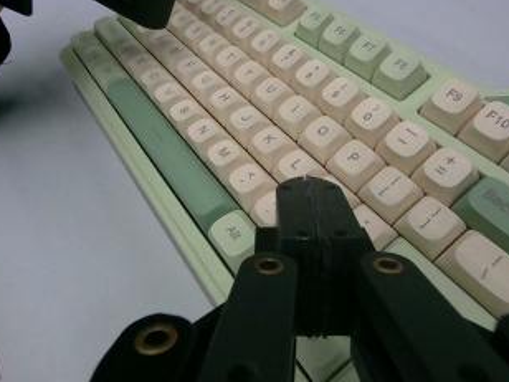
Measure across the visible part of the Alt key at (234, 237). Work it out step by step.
Real size ≈ 1.7 cm
Opposite edges: (218, 254), (250, 222)
Size in pixels = √((250 − 218)² + (254 − 222)²) = 45 px
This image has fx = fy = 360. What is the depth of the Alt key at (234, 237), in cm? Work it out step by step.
Distance from the camera = focal length × real size ÷ size in pixels = 360 × 1.7 ÷ 45 = 13.6 cm
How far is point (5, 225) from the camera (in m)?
0.201
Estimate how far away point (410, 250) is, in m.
0.123
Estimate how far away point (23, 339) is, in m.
0.162
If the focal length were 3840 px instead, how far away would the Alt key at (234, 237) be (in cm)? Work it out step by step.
Distance from the camera = focal length × real size ÷ size in pixels = 3840 × 1.7 ÷ 45 = 145.1 cm
